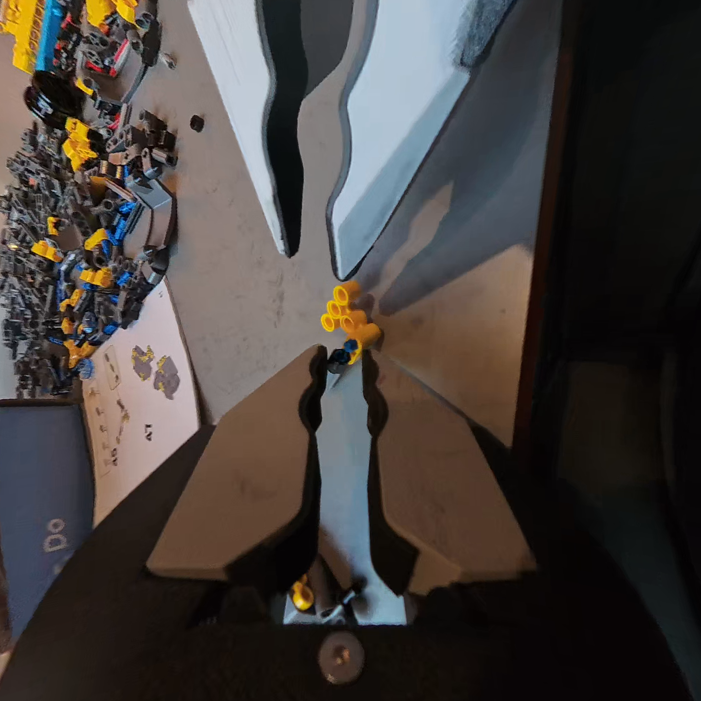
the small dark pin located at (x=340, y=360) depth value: 15 cm
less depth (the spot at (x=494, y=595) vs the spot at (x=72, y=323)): the spot at (x=494, y=595)
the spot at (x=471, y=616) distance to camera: 6 cm
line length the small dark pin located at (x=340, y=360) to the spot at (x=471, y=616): 10 cm
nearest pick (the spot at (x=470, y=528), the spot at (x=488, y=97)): the spot at (x=470, y=528)
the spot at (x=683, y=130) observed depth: 18 cm
